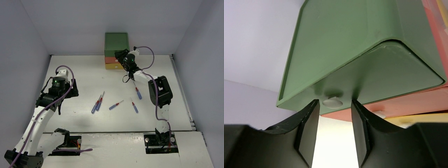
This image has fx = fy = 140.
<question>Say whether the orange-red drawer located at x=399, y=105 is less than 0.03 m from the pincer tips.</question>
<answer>No.</answer>
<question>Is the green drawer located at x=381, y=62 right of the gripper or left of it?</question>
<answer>right</answer>
